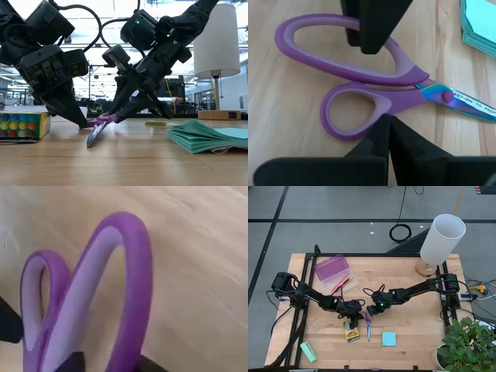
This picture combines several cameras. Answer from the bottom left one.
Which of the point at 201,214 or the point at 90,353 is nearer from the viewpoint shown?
the point at 201,214

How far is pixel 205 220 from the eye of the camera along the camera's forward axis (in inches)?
4.10

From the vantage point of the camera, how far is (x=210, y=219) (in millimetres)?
103

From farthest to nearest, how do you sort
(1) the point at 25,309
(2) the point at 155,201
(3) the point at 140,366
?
(1) the point at 25,309 > (2) the point at 155,201 > (3) the point at 140,366

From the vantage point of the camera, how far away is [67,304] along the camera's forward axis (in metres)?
0.108

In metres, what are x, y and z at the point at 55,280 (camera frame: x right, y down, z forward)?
(-0.030, 0.001, 0.131)

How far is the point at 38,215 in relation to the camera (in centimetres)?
14.5

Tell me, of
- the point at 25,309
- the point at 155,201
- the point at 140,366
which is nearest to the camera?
the point at 140,366

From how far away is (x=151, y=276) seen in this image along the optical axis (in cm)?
8.6

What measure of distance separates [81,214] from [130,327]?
0.211ft

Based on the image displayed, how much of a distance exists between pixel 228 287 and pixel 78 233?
2.52 inches

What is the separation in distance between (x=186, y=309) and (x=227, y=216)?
0.031 meters

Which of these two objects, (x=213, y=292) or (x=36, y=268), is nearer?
(x=213, y=292)

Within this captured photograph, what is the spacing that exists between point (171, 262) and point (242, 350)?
0.119ft

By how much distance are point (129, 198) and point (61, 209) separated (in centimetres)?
3.5

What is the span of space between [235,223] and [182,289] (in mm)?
26

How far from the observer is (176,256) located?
0.110 m

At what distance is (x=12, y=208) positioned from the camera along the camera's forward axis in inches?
6.10

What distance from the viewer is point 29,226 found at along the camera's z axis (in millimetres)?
149

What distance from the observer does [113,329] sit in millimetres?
124

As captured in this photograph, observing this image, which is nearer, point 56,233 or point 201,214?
point 201,214

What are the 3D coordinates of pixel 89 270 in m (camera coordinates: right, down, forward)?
(-0.012, -0.003, 0.104)

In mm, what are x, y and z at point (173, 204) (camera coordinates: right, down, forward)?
(16, -25, 110)
